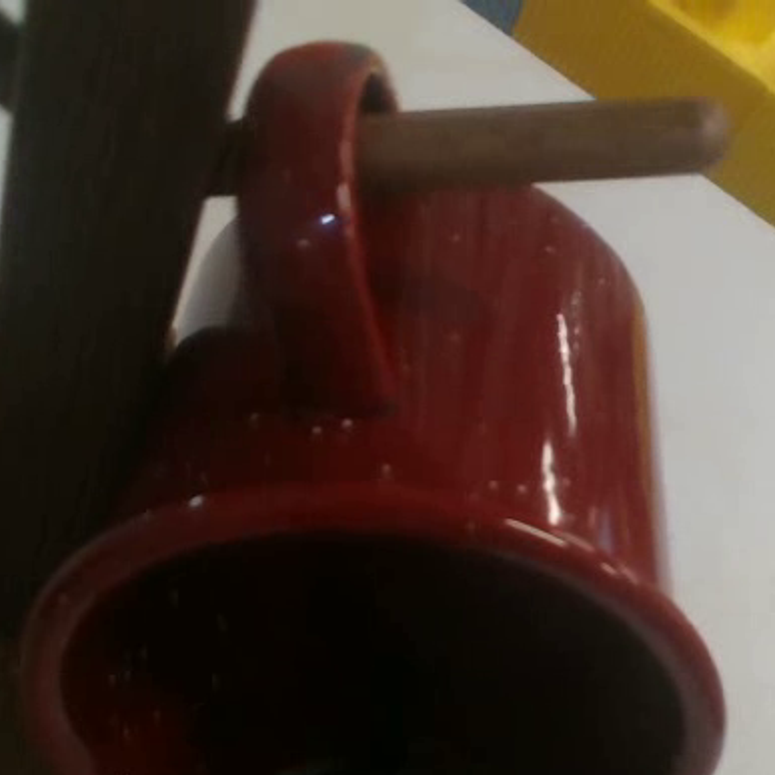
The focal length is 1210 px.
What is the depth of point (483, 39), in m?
0.45
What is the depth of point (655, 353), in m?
0.38
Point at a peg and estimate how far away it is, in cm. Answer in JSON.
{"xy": [537, 143], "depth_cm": 14.8}
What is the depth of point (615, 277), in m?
0.21
